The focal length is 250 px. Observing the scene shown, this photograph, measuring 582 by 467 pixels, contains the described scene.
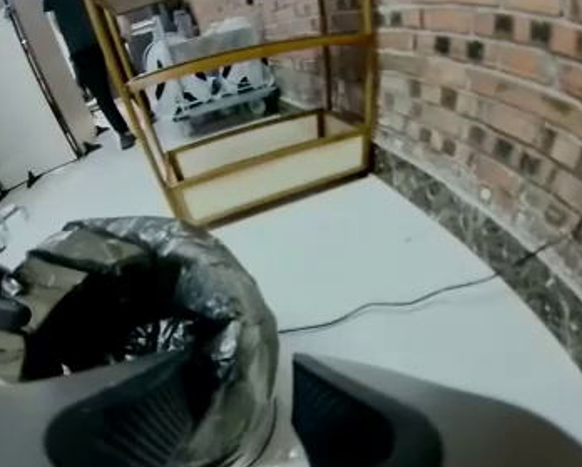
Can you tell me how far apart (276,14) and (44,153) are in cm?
196.6

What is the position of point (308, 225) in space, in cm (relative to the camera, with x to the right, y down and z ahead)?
(5.1, -2.4, 73.3)

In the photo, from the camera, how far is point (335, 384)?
76 millimetres

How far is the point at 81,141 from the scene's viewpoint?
1555 mm

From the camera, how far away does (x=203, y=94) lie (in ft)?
4.135

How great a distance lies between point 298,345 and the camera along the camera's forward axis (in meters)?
0.472

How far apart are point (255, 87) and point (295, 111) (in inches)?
12.16

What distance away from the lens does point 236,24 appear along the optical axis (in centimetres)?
112.2

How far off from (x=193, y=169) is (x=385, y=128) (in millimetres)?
686

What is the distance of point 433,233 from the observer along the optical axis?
2.221 ft

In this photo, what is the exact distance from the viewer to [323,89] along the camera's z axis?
99.8 cm

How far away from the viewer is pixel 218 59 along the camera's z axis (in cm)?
47.6

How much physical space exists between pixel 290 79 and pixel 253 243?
998 mm

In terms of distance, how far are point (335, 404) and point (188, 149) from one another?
917 mm

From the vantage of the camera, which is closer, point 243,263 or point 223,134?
point 243,263

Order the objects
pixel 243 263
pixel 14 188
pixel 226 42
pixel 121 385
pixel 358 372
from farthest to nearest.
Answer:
pixel 14 188, pixel 226 42, pixel 243 263, pixel 358 372, pixel 121 385

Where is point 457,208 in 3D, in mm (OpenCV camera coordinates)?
(436, -64, 622)

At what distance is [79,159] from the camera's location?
5.009 feet

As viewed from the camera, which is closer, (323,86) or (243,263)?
(243,263)

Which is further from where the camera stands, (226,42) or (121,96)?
(226,42)

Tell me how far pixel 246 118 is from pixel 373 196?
111.6cm

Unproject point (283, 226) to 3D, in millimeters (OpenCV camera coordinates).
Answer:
(-21, -20, 734)

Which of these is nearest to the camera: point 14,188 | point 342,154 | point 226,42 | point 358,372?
point 358,372
